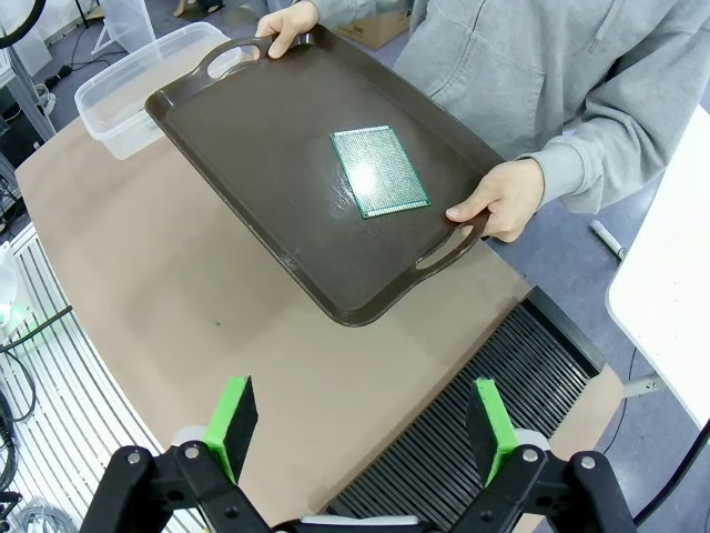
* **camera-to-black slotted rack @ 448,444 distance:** 51 cm
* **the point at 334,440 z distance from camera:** 52 cm
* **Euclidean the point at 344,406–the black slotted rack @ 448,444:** 16 cm
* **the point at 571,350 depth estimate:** 56 cm
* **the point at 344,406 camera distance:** 54 cm
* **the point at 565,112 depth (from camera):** 52 cm
